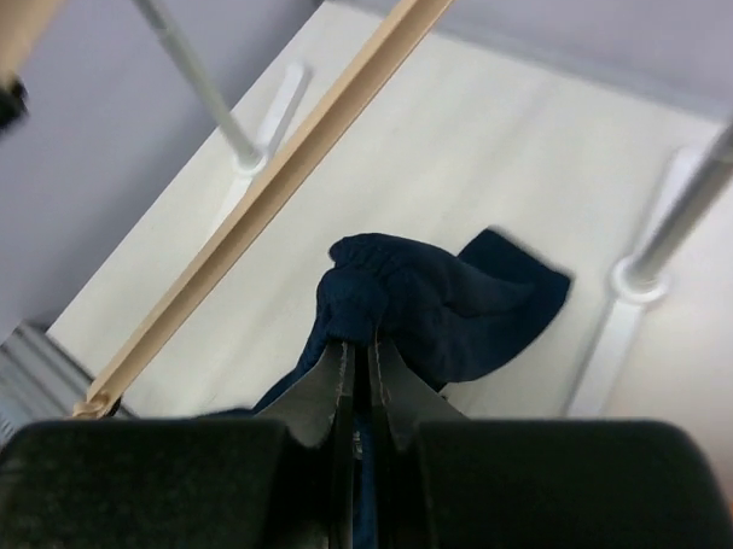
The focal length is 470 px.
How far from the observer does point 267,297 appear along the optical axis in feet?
2.03

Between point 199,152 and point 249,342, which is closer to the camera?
point 249,342

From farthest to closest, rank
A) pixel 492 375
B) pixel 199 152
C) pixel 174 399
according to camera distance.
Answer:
1. pixel 199 152
2. pixel 174 399
3. pixel 492 375

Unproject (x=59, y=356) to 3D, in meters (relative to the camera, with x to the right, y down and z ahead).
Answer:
(-0.430, 0.115, 0.656)

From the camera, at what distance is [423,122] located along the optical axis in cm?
67.9

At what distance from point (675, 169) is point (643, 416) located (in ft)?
0.96

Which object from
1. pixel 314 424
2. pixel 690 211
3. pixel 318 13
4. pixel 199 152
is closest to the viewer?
pixel 314 424

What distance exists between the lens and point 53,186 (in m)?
0.63

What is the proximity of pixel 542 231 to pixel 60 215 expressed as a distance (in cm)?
65.5

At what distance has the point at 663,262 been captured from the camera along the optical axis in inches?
17.15

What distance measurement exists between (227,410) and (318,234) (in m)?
0.25

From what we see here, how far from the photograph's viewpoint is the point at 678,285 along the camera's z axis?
522 mm

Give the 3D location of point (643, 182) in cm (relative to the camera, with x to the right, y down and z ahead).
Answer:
(34.0, -11.3, 57.7)

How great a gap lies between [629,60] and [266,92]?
0.52 m

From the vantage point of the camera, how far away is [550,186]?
60.1 cm

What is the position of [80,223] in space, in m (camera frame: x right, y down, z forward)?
(-0.423, -0.075, 0.694)

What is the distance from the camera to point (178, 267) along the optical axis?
26.15 inches

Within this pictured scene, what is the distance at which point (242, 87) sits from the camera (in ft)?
2.60

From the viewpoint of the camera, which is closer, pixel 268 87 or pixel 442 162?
pixel 442 162

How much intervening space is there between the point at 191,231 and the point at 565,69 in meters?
0.58

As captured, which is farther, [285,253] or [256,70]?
[256,70]

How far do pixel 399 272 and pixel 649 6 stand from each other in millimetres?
559

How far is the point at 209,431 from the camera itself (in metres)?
0.03
